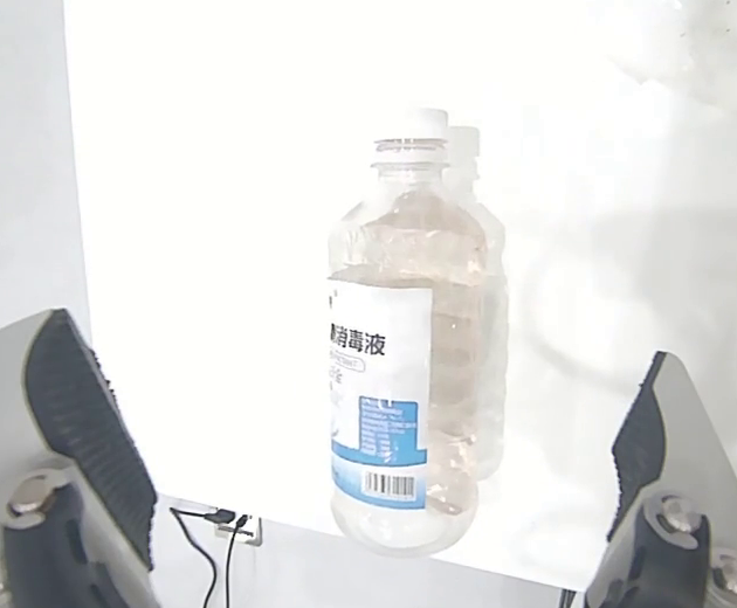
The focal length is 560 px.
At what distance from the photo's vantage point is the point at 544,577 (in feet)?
0.885

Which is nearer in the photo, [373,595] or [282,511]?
[282,511]

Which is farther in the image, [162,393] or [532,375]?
[162,393]

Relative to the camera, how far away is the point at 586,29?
0.223m

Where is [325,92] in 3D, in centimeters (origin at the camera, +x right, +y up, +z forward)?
(-2.0, 9.8, 26.5)

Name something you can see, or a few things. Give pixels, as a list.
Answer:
- clear bottle (407,363)

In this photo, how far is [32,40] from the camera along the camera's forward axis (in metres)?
1.070

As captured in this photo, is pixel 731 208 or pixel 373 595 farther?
pixel 373 595

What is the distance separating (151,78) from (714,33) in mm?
260

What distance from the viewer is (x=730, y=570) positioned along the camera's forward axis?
0.081 meters

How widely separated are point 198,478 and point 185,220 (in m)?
0.155

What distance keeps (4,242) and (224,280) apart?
44.26 inches

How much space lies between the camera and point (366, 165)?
0.264 metres

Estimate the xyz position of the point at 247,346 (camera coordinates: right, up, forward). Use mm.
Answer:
(-66, -23, 305)

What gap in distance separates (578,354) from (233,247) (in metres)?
0.180

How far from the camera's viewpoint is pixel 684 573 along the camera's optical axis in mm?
76

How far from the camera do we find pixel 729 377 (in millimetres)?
228

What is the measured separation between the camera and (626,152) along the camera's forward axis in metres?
0.226
